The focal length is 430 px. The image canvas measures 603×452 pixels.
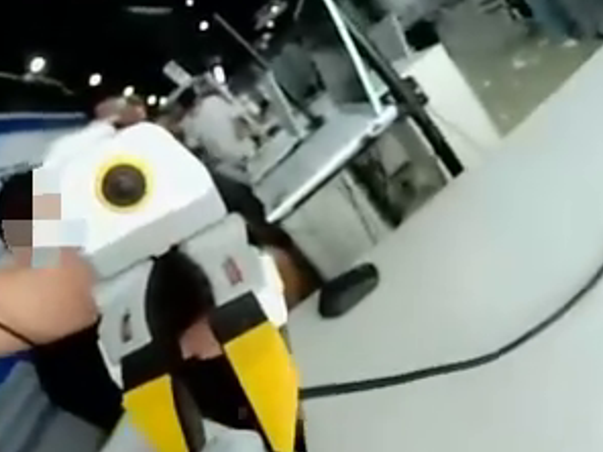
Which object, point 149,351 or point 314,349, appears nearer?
point 149,351

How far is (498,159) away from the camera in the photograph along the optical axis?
0.635 metres

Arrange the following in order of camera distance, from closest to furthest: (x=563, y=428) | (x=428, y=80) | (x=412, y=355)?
1. (x=563, y=428)
2. (x=412, y=355)
3. (x=428, y=80)

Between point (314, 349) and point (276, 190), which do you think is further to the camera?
point (276, 190)

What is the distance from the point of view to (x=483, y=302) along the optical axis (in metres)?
0.409

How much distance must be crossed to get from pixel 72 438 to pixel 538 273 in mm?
1805

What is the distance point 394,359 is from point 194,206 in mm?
313

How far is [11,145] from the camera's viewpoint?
2256 millimetres

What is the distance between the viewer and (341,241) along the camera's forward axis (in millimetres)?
1793

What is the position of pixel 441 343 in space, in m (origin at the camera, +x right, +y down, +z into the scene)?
(0.142, 0.112, 0.405)

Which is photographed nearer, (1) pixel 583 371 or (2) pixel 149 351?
(2) pixel 149 351

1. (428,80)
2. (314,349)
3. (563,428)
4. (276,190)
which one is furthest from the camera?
(428,80)

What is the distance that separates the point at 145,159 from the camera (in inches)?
7.23

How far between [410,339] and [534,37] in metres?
4.410

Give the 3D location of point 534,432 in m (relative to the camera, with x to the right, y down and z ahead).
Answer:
(0.175, 0.138, 0.252)

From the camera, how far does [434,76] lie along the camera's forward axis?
186.7 centimetres

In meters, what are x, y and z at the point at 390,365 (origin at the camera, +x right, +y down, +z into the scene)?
(0.096, 0.141, 0.427)

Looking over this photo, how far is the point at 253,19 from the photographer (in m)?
5.173

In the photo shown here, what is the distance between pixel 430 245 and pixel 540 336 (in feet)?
0.861

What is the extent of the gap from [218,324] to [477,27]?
202.39 inches

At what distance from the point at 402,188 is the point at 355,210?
996 mm

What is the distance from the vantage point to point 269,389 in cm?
14.3

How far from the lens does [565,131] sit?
1.801ft
